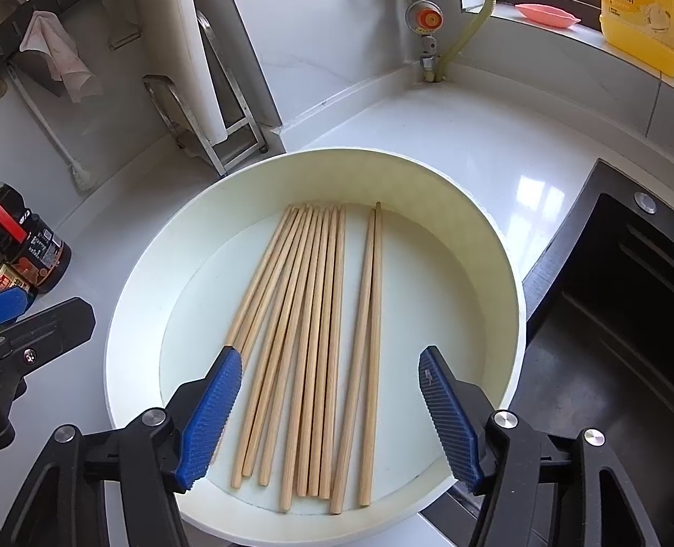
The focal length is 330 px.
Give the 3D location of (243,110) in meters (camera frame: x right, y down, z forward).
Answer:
(-0.121, -0.214, 0.379)

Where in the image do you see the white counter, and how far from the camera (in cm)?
(461, 143), 36.5 cm

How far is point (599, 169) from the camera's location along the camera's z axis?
29.8cm

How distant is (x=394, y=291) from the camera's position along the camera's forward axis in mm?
240

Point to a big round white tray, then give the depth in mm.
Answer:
(487, 234), 191 mm

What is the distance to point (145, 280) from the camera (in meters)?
0.248

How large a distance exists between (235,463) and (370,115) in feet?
1.506

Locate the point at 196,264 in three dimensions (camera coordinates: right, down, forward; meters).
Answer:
(-0.135, -0.009, 0.295)

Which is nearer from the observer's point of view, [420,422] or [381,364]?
[420,422]

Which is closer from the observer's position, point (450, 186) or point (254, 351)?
point (450, 186)

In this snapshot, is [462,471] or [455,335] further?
[455,335]

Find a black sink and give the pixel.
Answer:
(647, 340)

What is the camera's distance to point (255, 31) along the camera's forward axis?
292 mm

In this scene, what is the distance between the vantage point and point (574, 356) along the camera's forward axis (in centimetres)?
36.0

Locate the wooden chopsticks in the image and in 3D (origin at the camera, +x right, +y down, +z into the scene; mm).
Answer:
(312,340), at (-17, 47, 225)

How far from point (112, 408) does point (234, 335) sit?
0.111 metres

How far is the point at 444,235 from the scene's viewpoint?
248mm

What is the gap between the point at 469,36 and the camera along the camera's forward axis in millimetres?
351

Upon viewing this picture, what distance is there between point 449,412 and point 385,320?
14.2 centimetres

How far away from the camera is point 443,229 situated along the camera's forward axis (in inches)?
9.66

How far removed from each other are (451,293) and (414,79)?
429 millimetres
